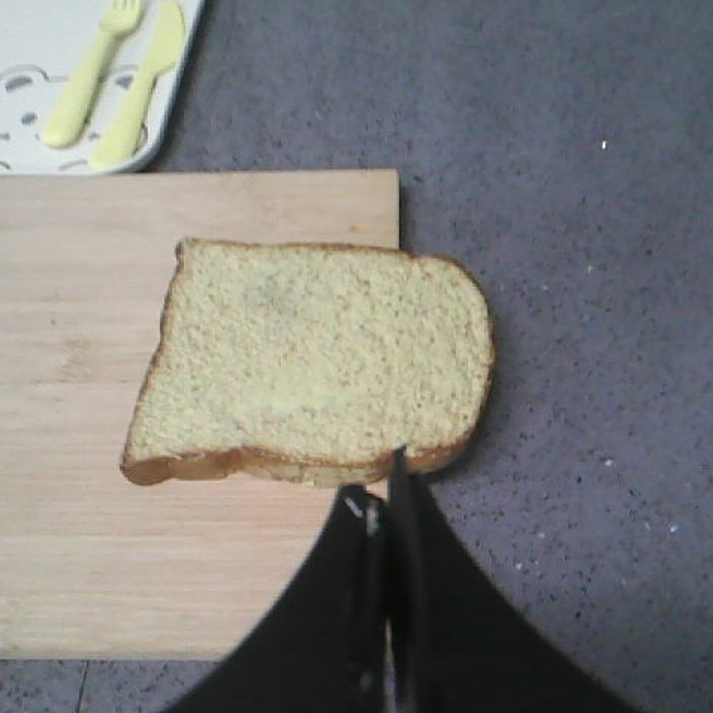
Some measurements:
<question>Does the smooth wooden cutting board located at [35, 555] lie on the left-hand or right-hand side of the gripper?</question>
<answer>Left.</answer>
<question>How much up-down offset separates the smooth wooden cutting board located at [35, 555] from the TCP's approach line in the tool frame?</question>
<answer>Down: 4.1 in.</answer>
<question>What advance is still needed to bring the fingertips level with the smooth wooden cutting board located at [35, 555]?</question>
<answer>5.3 in.</answer>
